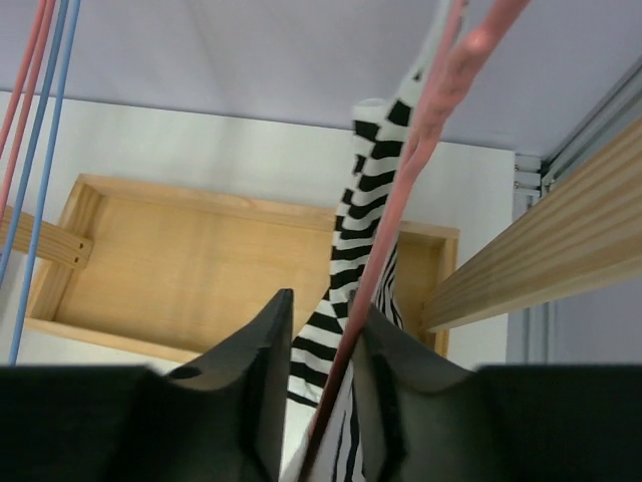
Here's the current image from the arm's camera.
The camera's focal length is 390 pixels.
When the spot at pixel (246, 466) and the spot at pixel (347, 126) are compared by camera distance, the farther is the spot at pixel (347, 126).
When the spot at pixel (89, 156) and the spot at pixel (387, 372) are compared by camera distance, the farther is the spot at pixel (89, 156).
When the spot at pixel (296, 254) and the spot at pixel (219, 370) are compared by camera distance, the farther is the spot at pixel (296, 254).
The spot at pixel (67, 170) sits 657 millimeters from the camera.
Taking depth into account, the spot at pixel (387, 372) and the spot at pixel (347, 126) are 610 millimeters apart.
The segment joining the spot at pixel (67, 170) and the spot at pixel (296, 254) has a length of 424 millimeters.
